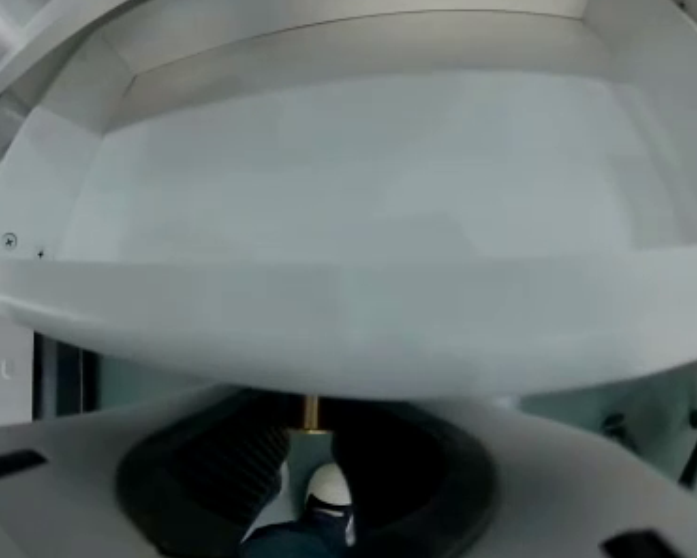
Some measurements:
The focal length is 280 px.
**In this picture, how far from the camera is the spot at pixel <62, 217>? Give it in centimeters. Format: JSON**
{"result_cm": 18.3}

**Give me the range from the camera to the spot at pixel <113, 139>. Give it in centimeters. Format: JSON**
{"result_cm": 19.8}

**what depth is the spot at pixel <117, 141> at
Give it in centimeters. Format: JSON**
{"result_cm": 19.6}

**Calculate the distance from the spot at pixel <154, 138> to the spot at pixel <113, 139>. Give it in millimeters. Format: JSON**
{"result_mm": 66}

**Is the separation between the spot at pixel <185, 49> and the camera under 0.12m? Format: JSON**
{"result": false}

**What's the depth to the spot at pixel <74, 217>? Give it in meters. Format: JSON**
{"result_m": 0.190}

